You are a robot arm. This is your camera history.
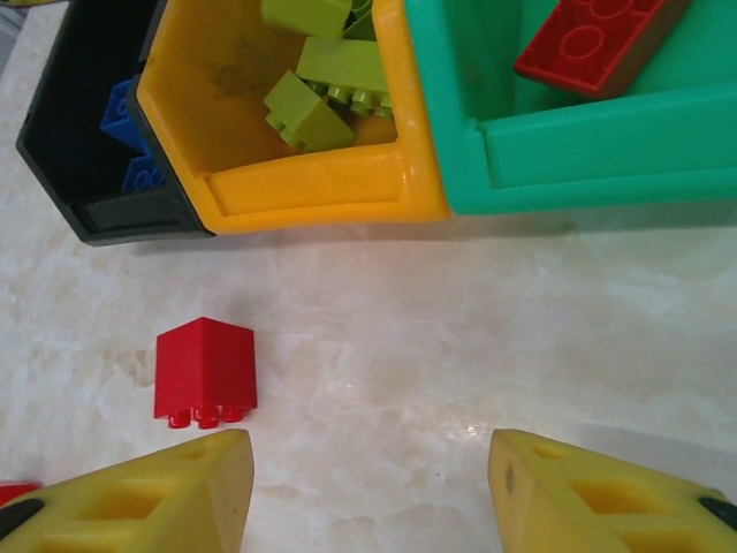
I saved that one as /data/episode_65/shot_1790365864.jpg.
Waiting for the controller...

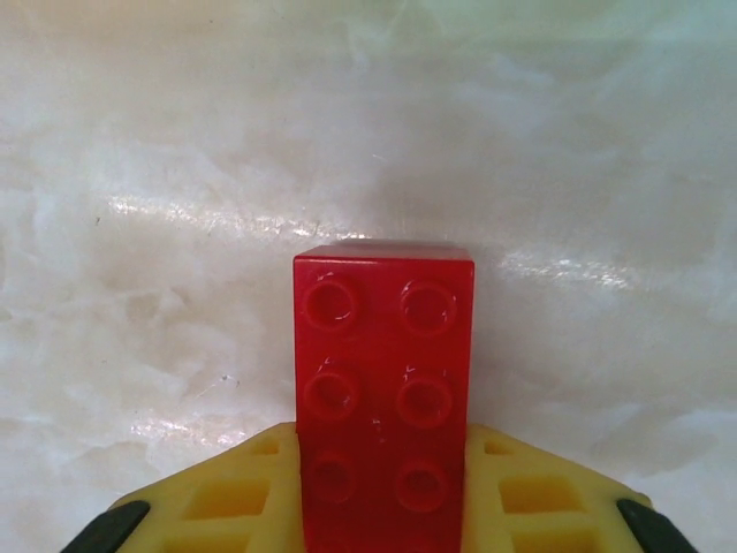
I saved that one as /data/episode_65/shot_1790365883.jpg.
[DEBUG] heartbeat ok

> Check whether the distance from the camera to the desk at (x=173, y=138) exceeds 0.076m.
yes
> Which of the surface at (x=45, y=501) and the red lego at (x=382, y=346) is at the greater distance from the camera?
surface at (x=45, y=501)
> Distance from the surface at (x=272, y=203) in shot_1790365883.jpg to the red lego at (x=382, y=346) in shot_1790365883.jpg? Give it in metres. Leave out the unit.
0.045
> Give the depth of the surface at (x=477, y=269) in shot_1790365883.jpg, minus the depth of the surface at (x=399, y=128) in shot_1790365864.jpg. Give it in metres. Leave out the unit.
-0.042
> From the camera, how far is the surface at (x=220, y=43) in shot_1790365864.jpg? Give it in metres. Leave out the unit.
0.207
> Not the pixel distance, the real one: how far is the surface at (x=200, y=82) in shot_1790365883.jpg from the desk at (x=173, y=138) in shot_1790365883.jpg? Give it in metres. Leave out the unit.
0.014
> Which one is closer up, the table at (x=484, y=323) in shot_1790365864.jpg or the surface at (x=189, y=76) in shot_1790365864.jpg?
table at (x=484, y=323) in shot_1790365864.jpg
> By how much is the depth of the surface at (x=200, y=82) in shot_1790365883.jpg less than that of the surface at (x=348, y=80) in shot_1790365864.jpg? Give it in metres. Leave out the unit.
0.087
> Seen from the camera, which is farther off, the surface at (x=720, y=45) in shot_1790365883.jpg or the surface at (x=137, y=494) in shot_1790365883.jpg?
surface at (x=720, y=45) in shot_1790365883.jpg
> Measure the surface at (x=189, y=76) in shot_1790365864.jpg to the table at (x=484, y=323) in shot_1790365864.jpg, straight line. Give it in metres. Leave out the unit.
0.161
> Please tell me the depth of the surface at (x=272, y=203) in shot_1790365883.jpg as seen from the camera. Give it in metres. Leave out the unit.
0.103
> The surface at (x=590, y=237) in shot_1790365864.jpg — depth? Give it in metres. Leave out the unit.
0.155
